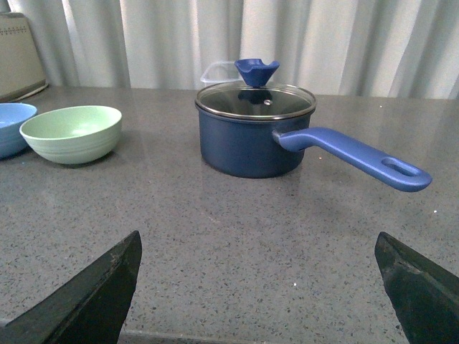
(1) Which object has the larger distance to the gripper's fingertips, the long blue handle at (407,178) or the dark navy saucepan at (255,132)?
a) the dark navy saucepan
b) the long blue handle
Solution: a)
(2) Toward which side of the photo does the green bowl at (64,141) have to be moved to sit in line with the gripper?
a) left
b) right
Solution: b)
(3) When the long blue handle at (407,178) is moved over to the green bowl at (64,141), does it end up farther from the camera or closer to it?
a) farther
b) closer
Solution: a)
